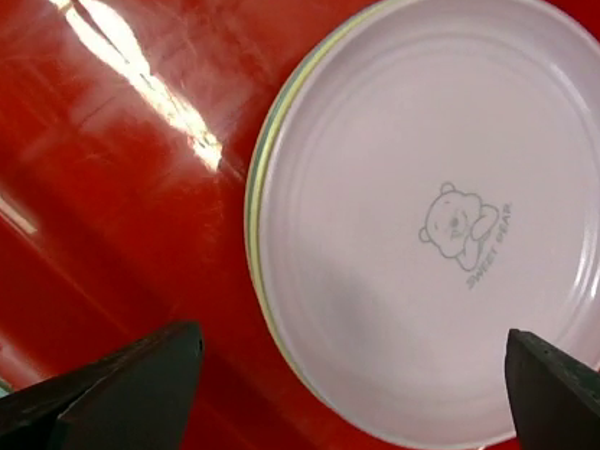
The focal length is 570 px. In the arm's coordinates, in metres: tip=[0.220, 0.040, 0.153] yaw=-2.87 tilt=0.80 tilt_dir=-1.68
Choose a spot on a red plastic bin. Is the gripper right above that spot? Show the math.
Red plastic bin: pixel (81, 143)
Going straight down, the gripper lands at: (287, 290)
Gap right in the picture ~ -0.074 m
Gap up in the picture ~ 0.057 m
Picture right, in the arm's axes = (cos(yaw), sin(yaw)) = (cos(-2.87), sin(-2.87)) = (-0.963, -0.268)
Picture up, in the arm's axes = (-sin(yaw), cos(yaw)) = (0.268, -0.963)
Move = gap right * picture right + gap up * picture up = -0.074 * (-0.963, -0.268) + 0.057 * (0.268, -0.963) = (0.087, -0.035) m
Target = tip + move = (0.220, 0.040) + (0.087, -0.035) = (0.307, 0.005) m
Distance to move = sqrt(0.087**2 + (-0.035)**2) = 0.094 m
Lined up (within 0.02 m)? 0.094 >= 0.02, so no
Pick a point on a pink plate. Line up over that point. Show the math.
Pink plate: pixel (456, 182)
Going straight down, the gripper lands at: (287, 290)
Gap right in the picture ~ 0.079 m
Gap up in the picture ~ 0.041 m
Picture right, in the arm's axes = (cos(yaw), sin(yaw)) = (cos(-2.87), sin(-2.87)) = (-0.963, -0.268)
Picture up, in the arm's axes = (-sin(yaw), cos(yaw)) = (0.268, -0.963)
Move = gap right * picture right + gap up * picture up = 0.079 * (-0.963, -0.268) + 0.041 * (0.268, -0.963) = (-0.065, -0.061) m
Target = tip + move = (0.220, 0.040) + (-0.065, -0.061) = (0.155, -0.021) m
Distance to move = sqrt((-0.065)**2 + (-0.061)**2) = 0.089 m
Lined up before moving (within 0.02 m)? 0.089 >= 0.02, so no
